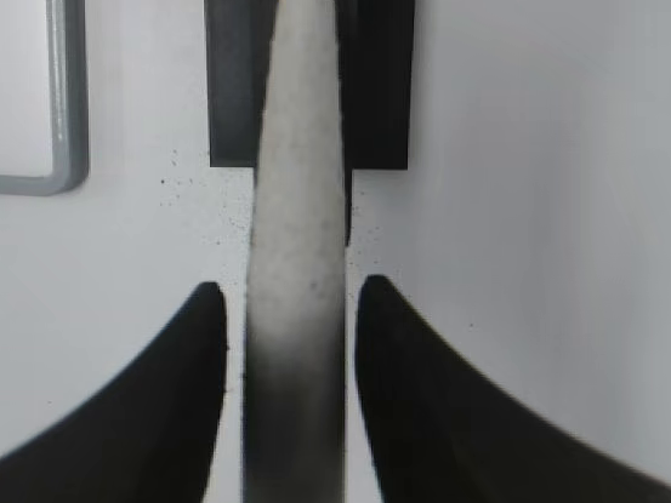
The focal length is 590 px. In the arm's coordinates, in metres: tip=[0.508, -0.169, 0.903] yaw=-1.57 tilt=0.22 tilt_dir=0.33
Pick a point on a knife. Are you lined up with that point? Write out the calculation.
Knife: pixel (296, 177)
Where the gripper would land: (292, 327)
Error right in the picture ≈ 0.002 m
Error up in the picture ≈ 0.034 m
Picture right, in the arm's axes = (cos(yaw), sin(yaw)) = (cos(-1.57), sin(-1.57)) = (0.001, -1.000)
Picture up, in the arm's axes = (-sin(yaw), cos(yaw)) = (1.000, 0.001)
Move = error right · picture right + error up · picture up = 0.002 · (0.001, -1.000) + 0.034 · (1.000, 0.001) = (0.034, -0.002) m
New position = tip + move = (0.508, -0.169) + (0.034, -0.002) = (0.542, -0.171) m
Distance to move = √(0.034² + (-0.002)²) = 0.034 m
Lined up (within 0.02 m)? 0.034 ≥ 0.02, so no
